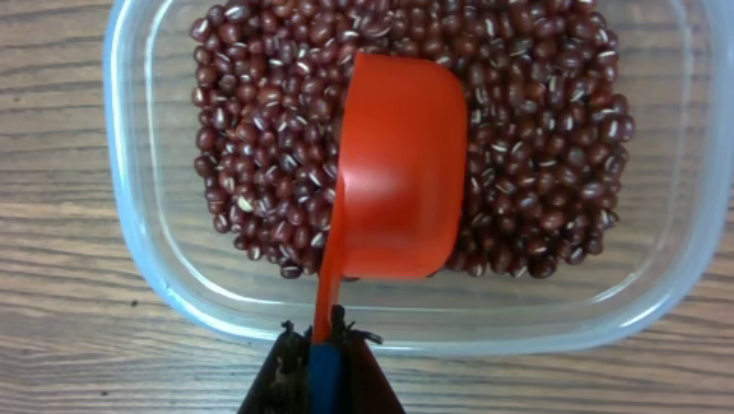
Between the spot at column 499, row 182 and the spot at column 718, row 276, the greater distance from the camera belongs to the spot at column 718, row 276.
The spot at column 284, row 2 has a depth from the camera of 14.8 cm.
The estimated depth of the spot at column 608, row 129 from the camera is 15.0 cm.
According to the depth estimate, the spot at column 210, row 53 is 15.0 cm from the camera.
